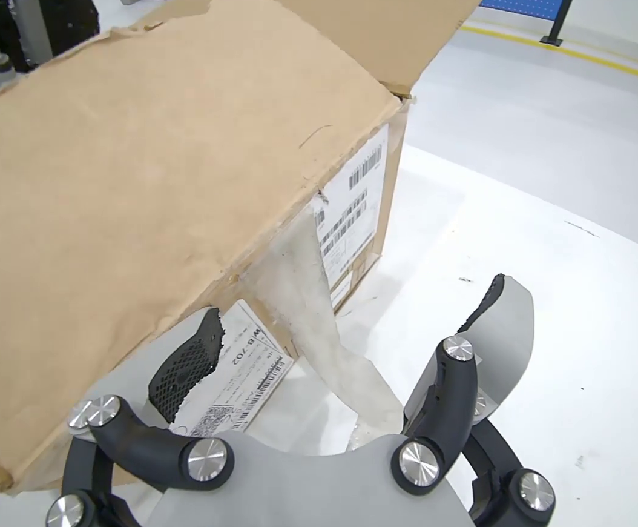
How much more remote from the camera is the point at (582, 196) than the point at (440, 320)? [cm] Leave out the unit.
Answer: 86.3
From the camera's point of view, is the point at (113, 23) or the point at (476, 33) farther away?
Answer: point at (113, 23)
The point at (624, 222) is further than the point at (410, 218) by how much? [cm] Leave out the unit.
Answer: 71.2
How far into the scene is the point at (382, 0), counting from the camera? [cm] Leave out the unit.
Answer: 19.8
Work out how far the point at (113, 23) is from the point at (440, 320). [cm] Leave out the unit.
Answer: 436.8
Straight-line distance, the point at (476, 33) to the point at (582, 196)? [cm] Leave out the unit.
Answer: 165.6
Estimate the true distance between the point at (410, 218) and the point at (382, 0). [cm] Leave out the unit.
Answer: 19.6
